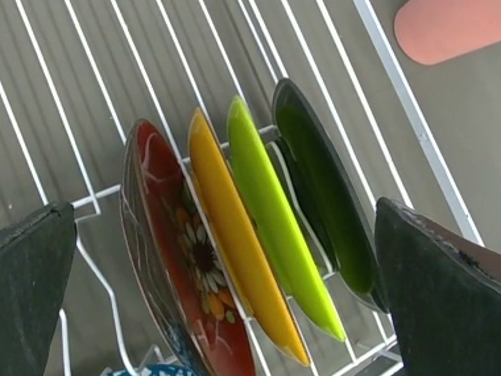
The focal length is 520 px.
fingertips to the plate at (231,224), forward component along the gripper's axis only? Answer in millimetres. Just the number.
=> 39
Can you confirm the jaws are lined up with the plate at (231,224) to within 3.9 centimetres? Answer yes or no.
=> no
